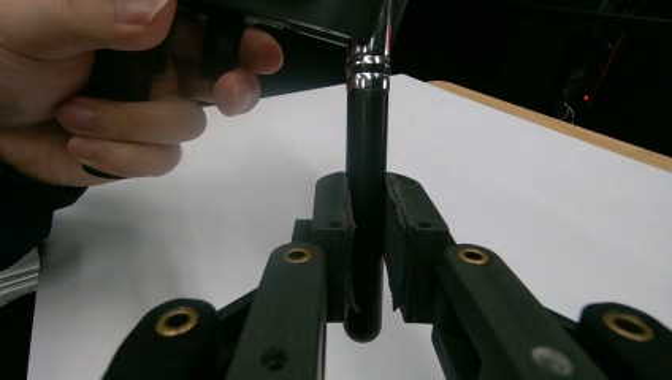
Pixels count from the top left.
<question>Is it the case that the spot at (159, 209) is closer to the camera than the black handle at (365, 159)?
A: Yes B: No</question>
<answer>B</answer>
<question>What depth would a depth sensor at the camera report for the spot at (538, 155)?
A: 9.8 in B: 13.8 in</question>
<answer>B</answer>
<question>Less than 2 in between the lens and the spot at (479, 258)?
A: Yes B: No</question>
<answer>B</answer>
<question>From where this photo was taken, how far away is the spot at (569, 179)?
A: 6.0 in B: 12.3 in C: 8.6 in D: 17.5 in</question>
<answer>B</answer>
<question>Camera-wise, the spot at (197, 239) or the spot at (91, 98), which is closer?
A: the spot at (91, 98) B: the spot at (197, 239)</question>
<answer>A</answer>
<question>Estimate the camera's range to the spot at (271, 102).
A: 18.0 in B: 30.6 in C: 52.1 in</question>
<answer>A</answer>
<question>I need the actual distance from the black handle at (365, 159) to the spot at (197, 239), not the on-screen one.
A: 12.2 in B: 7.3 in</question>
<answer>B</answer>
